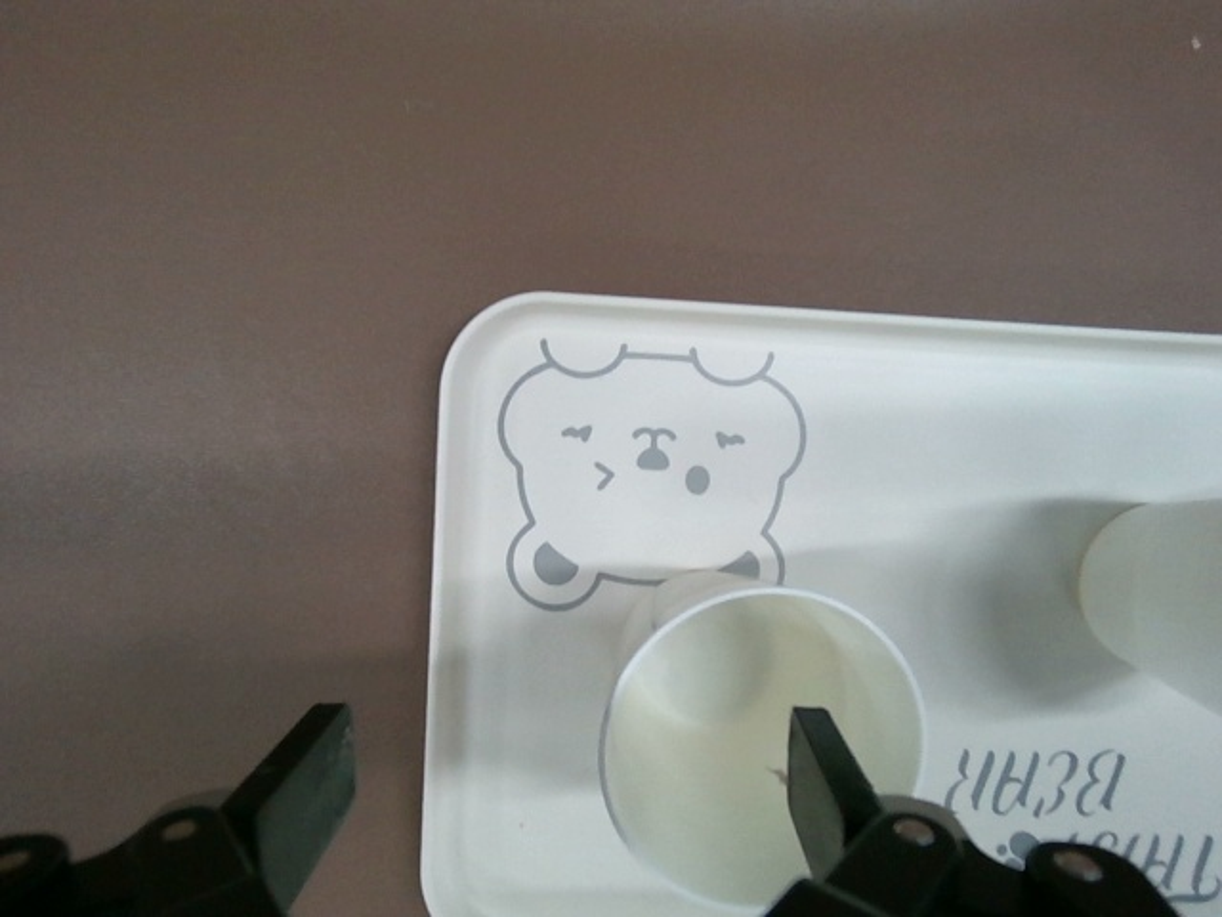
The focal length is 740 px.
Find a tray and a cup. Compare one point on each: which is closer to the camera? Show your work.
Tray: pixel (919, 469), depth ~ 25.5 cm
Cup: pixel (1152, 568), depth ~ 22.6 cm
Compare the depths: 22.6 < 25.5
Answer: cup
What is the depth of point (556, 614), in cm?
25.0
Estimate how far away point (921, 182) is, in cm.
25.6
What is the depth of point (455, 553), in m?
0.246
